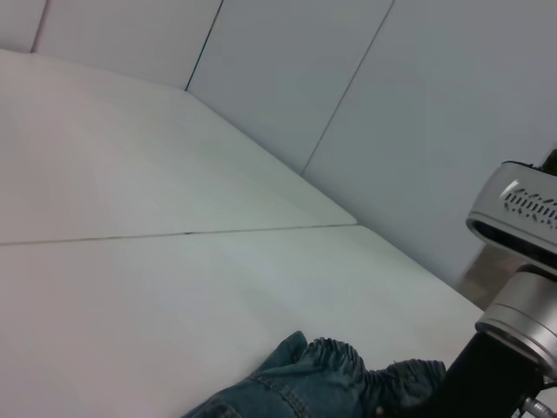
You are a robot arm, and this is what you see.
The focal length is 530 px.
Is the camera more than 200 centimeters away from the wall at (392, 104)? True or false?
False.
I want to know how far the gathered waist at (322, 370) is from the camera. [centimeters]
Depth: 45.9 centimeters.
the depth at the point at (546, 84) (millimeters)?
Looks like 838 millimeters.
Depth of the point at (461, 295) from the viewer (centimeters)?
90.9 centimeters, roughly.
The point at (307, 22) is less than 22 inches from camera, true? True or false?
False.
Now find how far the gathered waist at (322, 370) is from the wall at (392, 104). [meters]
~0.658 meters
